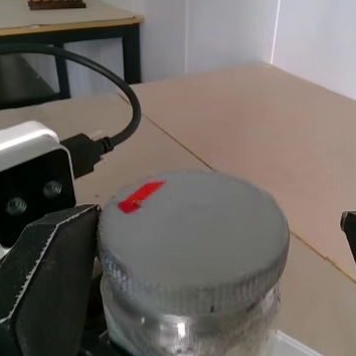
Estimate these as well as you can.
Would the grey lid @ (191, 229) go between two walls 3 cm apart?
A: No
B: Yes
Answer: A: No
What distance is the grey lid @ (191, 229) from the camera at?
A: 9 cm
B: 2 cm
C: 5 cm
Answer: A: 9 cm
